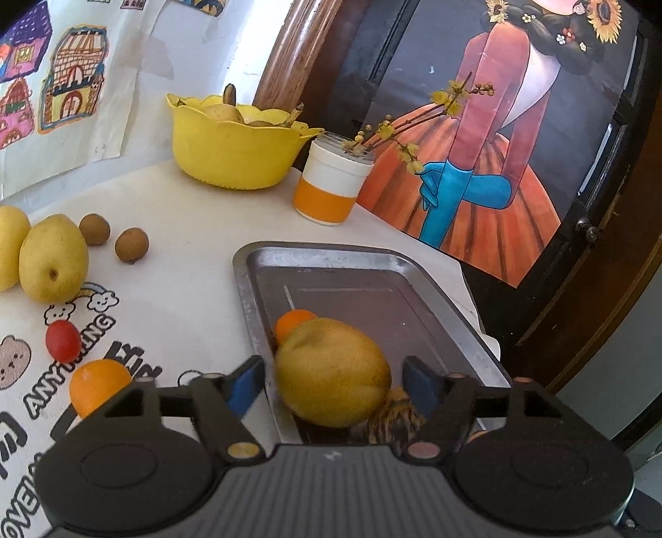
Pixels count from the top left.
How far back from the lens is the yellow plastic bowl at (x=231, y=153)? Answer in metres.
~0.300 m
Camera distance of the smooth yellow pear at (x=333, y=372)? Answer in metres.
~0.118 m
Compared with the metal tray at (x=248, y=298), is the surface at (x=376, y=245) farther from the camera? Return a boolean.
true
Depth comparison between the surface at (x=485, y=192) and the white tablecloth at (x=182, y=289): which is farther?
the surface at (x=485, y=192)
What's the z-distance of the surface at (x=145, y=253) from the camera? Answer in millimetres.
~204 mm
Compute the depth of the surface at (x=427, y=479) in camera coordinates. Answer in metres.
~0.050 m
